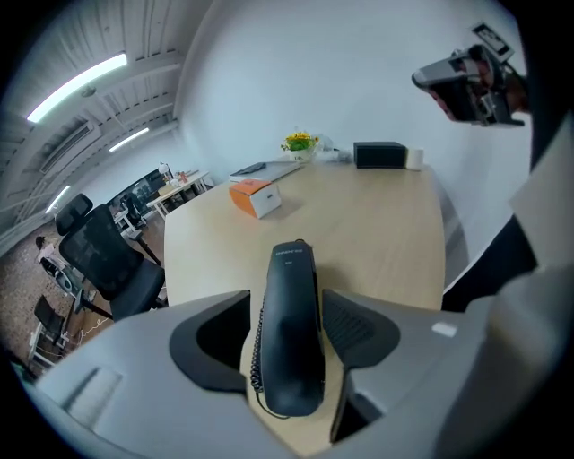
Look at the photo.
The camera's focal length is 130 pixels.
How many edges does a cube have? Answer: Twelve
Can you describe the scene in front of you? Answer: I'm at a light wooden table in an office-like room, with a black telephone handset between my gripper's jaws. Further along the table are an orange and white box, yellow flowers in a pot and a black box. To the left are a black office chair and more desks under bright strip lights.
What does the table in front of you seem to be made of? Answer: Light wood or wood-effect board
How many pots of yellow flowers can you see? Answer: One
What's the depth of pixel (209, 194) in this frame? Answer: Roughly 69.7 cm
